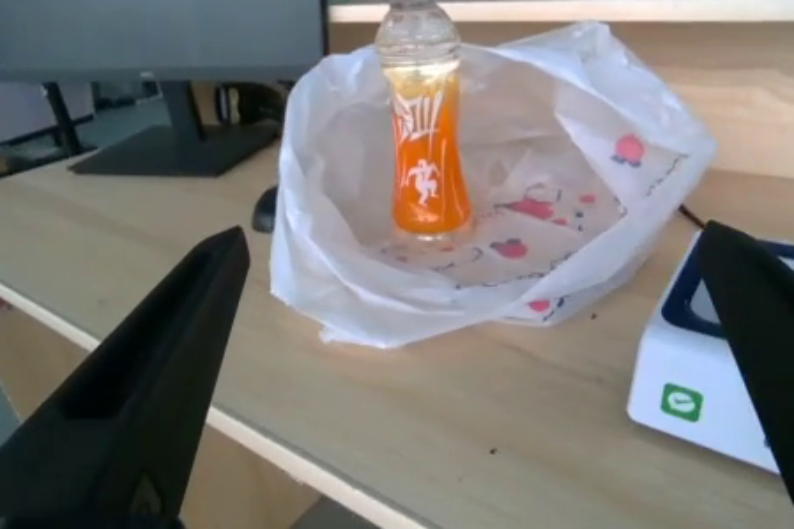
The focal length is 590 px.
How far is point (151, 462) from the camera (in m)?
0.08
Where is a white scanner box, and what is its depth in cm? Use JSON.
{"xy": [690, 400], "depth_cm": 28.7}
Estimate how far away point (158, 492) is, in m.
0.08
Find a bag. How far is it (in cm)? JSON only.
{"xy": [587, 149], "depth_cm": 51.7}
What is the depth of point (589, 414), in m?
0.33
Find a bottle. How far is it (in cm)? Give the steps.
Pixel: (419, 38)
Edges: (392, 100), (459, 95)
Size in the image = √((459 - 392)² + (100 - 95)²) = 67 px
True size ≈ 5.4 cm
Depth = focal length · true size / size in the image = 590 · 5.4 / 67 = 47.6 cm
